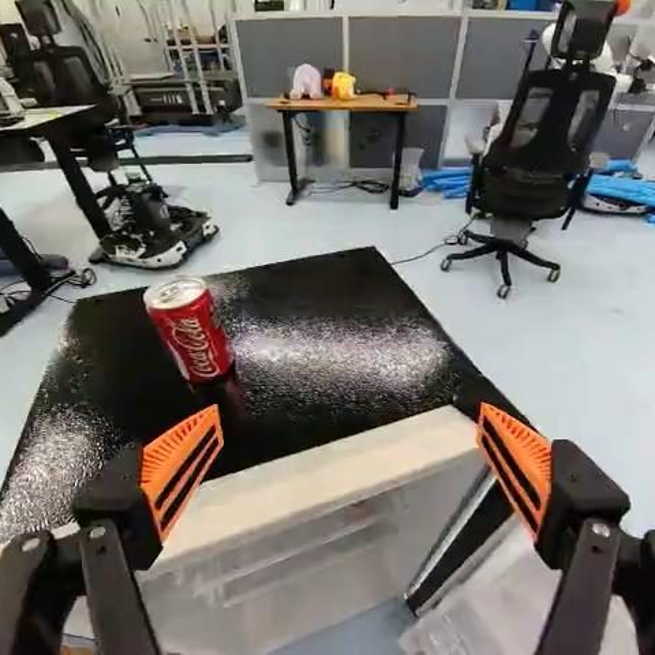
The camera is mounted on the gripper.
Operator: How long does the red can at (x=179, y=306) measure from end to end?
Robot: approx. 107 mm
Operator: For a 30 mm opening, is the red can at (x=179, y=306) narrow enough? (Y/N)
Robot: N
